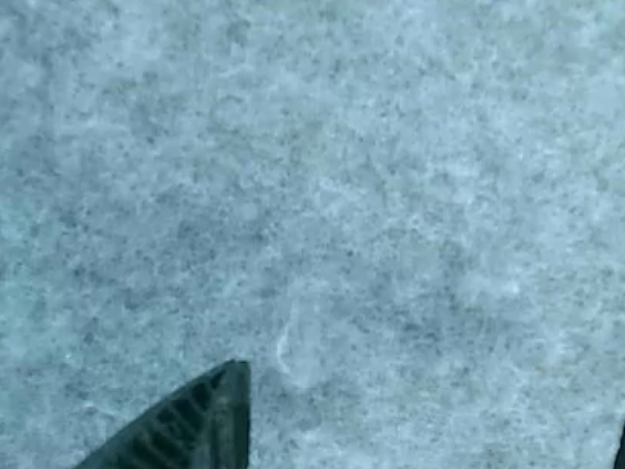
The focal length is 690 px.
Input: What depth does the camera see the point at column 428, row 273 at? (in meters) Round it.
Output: about 0.14 metres
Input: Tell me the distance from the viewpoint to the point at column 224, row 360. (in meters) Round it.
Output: about 0.14 metres
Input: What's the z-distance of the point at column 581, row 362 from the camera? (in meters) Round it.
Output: about 0.14 metres
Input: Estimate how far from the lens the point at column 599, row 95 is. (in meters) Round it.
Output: about 0.14 metres
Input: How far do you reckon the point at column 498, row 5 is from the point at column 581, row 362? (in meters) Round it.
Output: about 0.07 metres
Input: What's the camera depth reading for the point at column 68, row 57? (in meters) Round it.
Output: about 0.14 metres
